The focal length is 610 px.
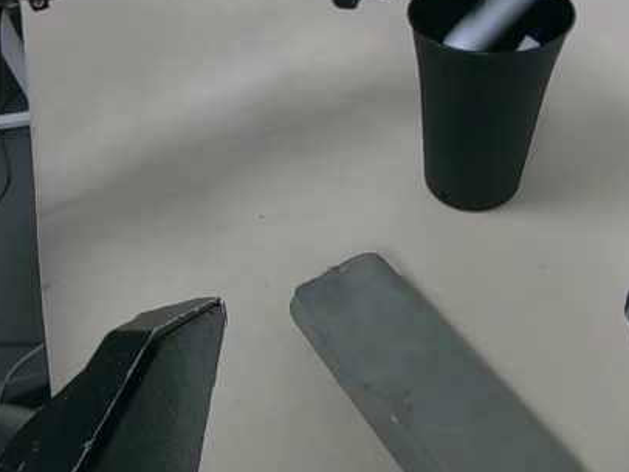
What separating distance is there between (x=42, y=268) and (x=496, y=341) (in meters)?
0.27

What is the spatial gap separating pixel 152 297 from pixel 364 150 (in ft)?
0.55

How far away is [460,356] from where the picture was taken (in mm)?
273

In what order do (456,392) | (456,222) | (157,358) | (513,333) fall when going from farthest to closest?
(456,222), (513,333), (456,392), (157,358)

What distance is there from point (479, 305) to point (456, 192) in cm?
7.4

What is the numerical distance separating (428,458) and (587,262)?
0.509 ft

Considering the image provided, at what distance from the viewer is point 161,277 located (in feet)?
1.18

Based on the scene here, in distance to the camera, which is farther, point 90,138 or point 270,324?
point 90,138

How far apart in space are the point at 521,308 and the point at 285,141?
0.654 feet

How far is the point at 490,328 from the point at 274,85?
25.8cm

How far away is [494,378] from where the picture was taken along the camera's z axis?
0.27 metres

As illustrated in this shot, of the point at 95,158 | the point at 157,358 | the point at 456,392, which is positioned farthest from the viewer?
the point at 95,158

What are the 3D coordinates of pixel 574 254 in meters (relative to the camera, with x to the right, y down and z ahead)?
(0.147, 0.011, 0.336)

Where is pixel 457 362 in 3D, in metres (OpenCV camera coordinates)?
(0.065, 0.058, 0.270)

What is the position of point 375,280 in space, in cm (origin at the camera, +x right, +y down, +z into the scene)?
(3.1, 2.3, 30.5)

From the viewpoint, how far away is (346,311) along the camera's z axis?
29.8 cm

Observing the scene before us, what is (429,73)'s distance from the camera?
0.31m

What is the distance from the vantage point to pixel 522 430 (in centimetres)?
24.5

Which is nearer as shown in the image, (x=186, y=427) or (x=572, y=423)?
(x=186, y=427)

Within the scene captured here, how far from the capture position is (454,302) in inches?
12.75

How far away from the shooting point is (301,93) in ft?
1.51

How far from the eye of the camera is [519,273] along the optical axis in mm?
330

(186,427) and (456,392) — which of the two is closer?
(186,427)
